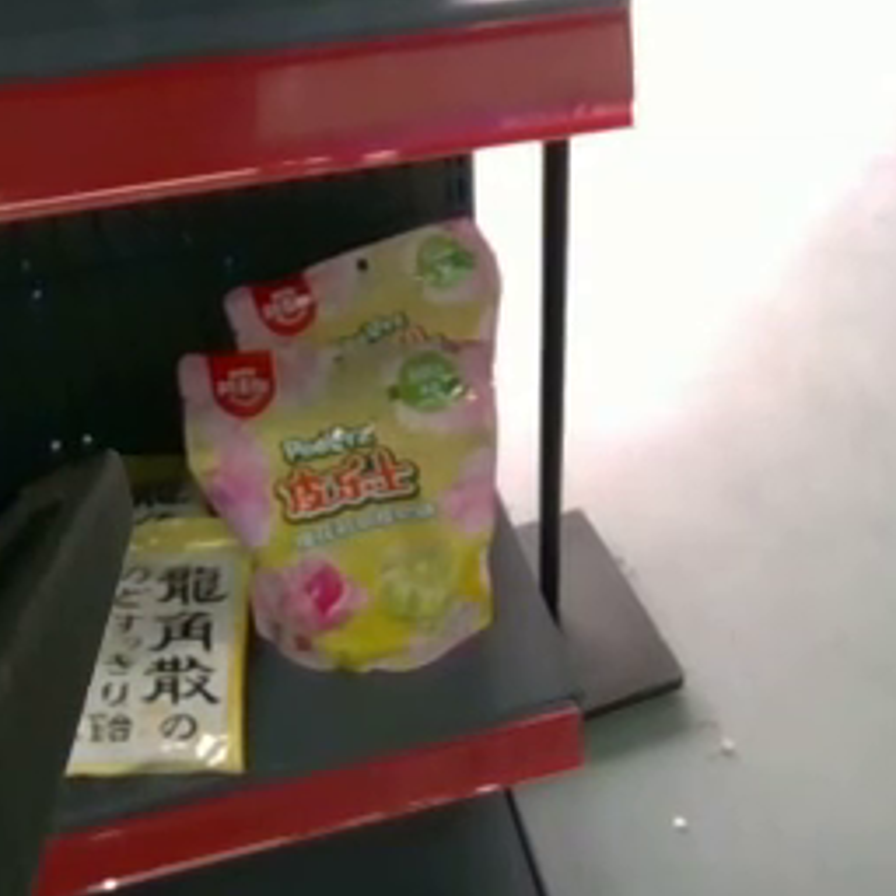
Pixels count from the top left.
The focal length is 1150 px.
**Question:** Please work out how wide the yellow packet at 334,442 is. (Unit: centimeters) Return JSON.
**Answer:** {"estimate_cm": 15.4}

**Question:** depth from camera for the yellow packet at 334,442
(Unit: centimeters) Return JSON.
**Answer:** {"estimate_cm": 63.1}

